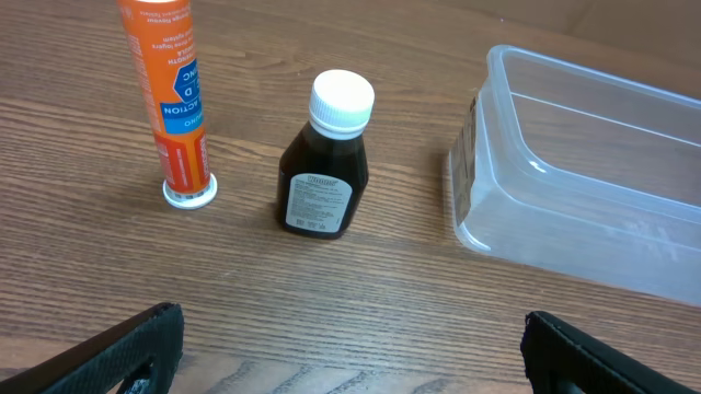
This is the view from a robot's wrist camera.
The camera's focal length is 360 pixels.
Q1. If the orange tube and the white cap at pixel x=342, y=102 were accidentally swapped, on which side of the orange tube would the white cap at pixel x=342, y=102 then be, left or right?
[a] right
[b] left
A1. [b]

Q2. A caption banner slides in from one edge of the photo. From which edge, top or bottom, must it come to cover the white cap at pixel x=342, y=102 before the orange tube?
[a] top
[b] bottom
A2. [b]

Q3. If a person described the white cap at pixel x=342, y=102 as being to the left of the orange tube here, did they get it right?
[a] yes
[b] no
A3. [b]

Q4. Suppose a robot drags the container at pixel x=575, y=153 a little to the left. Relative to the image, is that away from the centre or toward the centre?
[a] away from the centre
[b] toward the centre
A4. [b]

